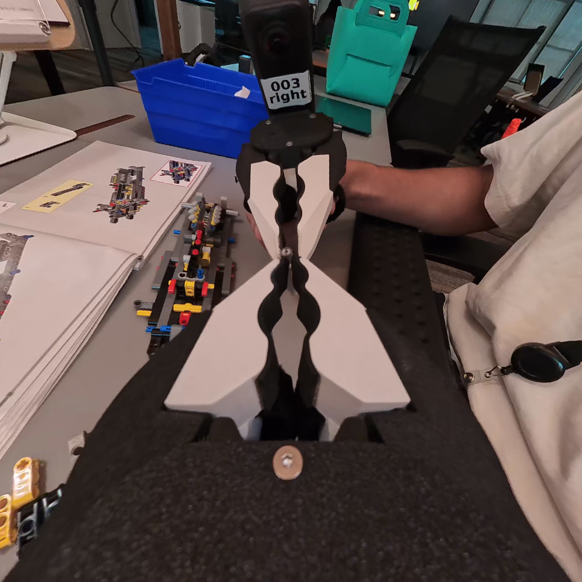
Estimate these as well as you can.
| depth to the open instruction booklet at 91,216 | 29.3 centimetres |
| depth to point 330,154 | 20.0 centimetres |
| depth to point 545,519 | 18.3 centimetres |
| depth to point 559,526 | 18.0 centimetres |
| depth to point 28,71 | 256.7 centimetres |
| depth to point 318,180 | 18.7 centimetres |
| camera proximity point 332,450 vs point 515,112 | Point 332,450 |
